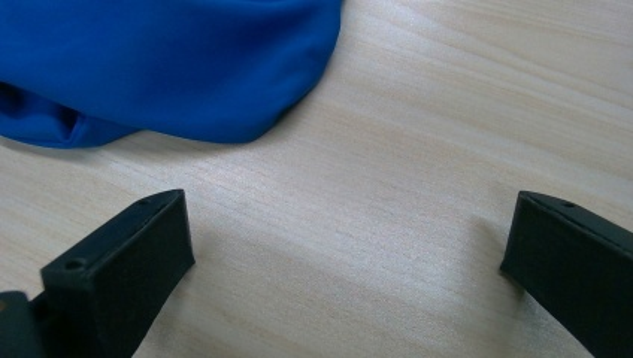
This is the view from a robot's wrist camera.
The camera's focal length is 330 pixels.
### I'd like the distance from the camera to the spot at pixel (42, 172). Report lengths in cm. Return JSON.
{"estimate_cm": 10.8}

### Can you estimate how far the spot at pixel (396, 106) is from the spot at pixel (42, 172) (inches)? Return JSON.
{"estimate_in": 4.9}

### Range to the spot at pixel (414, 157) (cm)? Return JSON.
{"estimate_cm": 11.1}

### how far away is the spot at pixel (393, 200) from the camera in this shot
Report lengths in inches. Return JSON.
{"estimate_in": 4.1}

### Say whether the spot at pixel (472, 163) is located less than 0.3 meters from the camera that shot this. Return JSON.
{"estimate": true}

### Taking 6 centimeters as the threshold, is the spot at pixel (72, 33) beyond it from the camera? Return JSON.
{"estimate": true}

